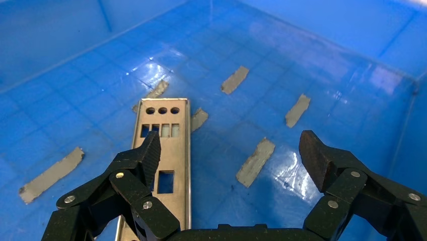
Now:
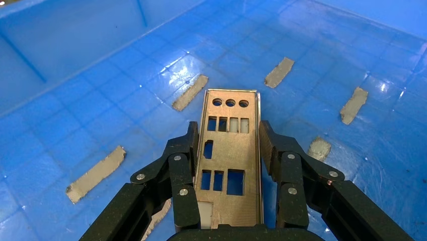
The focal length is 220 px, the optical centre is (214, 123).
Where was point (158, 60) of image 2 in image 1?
[121, 65]
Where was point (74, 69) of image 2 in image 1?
[33, 71]
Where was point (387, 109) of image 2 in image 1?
[325, 114]
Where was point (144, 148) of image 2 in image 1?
[103, 149]
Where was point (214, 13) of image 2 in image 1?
[179, 22]
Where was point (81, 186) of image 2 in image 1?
[36, 187]
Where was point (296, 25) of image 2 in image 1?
[254, 37]
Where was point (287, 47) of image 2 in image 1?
[244, 57]
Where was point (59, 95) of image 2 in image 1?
[16, 97]
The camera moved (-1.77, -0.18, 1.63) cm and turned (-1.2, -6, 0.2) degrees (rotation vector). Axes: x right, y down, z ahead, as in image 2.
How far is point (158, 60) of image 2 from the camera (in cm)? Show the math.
Match in image 1: (121, 65)
Lens distortion: small
Corrected for the turn = (121, 65) rotated by (1.2, 6, -0.2) degrees = (146, 63)
Parallax in x = 146 - 158 = -12 px
Pixels from centre = 146 - 214 = -68 px
Depth = (focal length * move right - pixels from centre * move ahead) / parallax = (220 * (-1.77) - (-68) * 1.63) / (-12) = (-389.4 - (-110.84)) / (-12) = -278.56 / (-12) = 23.2 cm
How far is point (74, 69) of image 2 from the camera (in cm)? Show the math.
Match in image 1: (33, 71)
Lens distortion: small
Corrected for the turn = (33, 71) rotated by (1.2, 6, -0.2) degrees = (68, 71)
Parallax in x = 68 - 74 = -6 px, too small to triangulate
Depth ~ 22.2 cm
